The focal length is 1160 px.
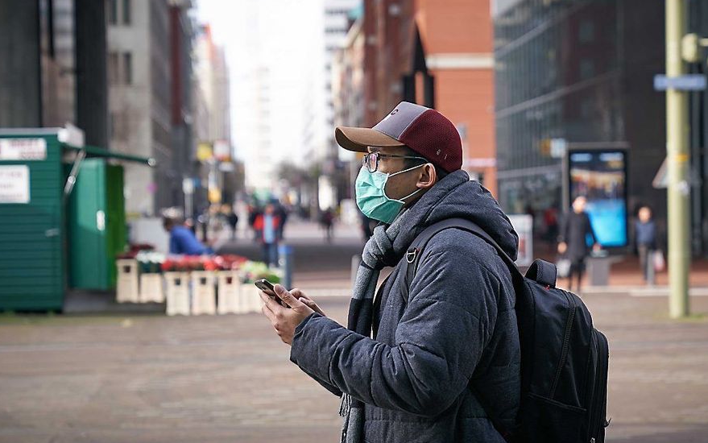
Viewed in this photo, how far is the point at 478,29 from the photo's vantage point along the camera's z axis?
230 ft

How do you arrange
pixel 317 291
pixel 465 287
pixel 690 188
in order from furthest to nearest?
pixel 690 188
pixel 317 291
pixel 465 287

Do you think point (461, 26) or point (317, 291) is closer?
point (317, 291)

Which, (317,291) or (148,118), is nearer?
(317,291)

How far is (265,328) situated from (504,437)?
13.3 m

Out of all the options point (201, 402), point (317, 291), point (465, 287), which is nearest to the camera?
point (465, 287)

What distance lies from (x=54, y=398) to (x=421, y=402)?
8.05 m

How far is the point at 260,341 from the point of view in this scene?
1468cm

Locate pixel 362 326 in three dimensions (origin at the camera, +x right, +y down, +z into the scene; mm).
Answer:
(25, 293, 3227)

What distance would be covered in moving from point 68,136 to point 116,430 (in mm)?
11018

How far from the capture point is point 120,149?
2547 inches

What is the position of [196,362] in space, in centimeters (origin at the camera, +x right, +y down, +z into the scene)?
(-173, 154, 1270)

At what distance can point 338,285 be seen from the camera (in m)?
25.3

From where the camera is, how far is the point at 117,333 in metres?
15.9

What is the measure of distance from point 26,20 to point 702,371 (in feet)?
66.2

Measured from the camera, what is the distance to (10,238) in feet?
60.8

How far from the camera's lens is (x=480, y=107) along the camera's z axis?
70.9 m

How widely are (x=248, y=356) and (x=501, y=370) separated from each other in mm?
10294

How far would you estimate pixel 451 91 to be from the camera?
69936 mm

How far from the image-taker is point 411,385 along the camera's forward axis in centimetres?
291

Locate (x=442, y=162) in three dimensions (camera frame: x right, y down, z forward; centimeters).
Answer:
(25, -17, 323)

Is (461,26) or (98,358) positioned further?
(461,26)

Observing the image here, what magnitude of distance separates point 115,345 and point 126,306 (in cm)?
451
